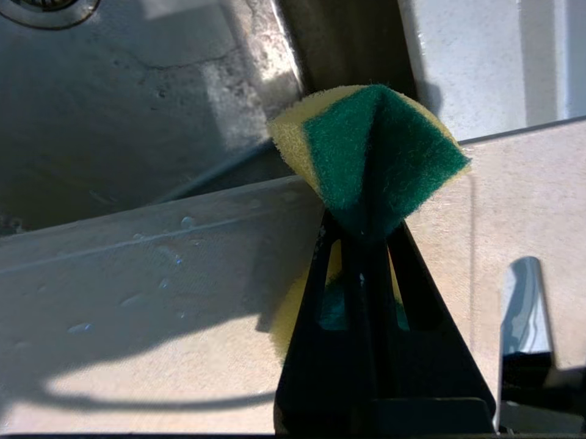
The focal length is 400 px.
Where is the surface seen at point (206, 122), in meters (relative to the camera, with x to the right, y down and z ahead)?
(-0.110, -0.124, 0.522)

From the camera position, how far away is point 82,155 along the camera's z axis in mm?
468

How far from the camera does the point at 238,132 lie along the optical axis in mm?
535

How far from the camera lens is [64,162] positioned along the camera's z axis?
46.2 cm

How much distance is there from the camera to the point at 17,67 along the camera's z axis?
43.3cm

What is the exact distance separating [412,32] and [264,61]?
0.700 feet

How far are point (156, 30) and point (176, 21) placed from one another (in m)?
0.027

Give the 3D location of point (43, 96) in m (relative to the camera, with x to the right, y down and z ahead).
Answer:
(-0.265, -0.131, 0.448)

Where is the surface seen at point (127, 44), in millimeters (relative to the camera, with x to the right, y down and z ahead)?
(-189, -201, 477)

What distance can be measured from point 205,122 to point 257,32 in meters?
0.141

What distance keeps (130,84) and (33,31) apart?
99 mm

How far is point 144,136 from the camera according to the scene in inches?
19.51

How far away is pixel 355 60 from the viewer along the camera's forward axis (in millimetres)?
474

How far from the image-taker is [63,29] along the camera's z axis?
446 millimetres

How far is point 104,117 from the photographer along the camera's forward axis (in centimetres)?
47.6

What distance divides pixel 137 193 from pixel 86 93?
12.2 centimetres

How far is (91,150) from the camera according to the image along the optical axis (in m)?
0.472
